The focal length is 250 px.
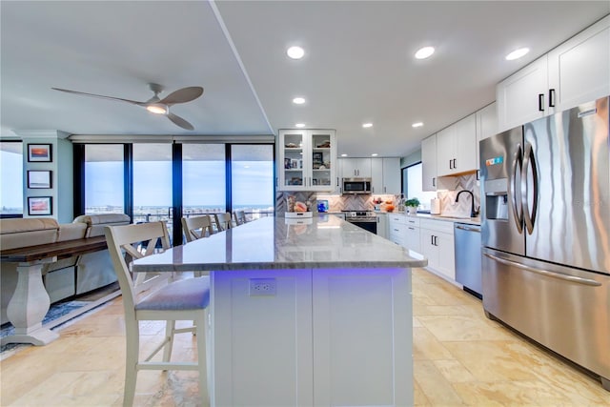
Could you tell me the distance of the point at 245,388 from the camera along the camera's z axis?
39.6 inches

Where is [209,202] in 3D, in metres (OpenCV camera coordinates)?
(-1.96, -0.02, 5.10)

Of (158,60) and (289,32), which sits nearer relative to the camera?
(289,32)

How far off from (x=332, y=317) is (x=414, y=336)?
4.66ft

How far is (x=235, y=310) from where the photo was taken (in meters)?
1.00

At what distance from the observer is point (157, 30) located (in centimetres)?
191

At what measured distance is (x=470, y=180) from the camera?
373 centimetres

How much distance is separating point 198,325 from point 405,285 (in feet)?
3.16

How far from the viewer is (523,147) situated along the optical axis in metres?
1.94

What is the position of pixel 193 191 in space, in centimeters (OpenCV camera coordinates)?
(-228, -25, 509)

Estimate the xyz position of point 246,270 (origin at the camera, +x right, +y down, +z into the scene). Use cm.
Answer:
(-23, 26, 96)

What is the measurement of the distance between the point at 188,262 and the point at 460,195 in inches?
166

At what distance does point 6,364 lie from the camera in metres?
1.72

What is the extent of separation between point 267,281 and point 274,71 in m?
2.01

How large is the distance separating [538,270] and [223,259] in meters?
2.20

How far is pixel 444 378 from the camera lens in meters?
1.53

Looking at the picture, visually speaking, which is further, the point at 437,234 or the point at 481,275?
the point at 437,234

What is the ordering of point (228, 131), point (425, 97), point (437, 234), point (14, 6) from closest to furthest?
1. point (14, 6)
2. point (425, 97)
3. point (437, 234)
4. point (228, 131)

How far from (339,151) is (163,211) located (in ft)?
12.9

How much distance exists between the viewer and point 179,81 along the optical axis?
272 cm

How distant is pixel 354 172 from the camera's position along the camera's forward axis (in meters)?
6.02

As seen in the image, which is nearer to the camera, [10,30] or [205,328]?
[205,328]

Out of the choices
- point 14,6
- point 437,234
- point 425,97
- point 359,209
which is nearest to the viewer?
point 14,6
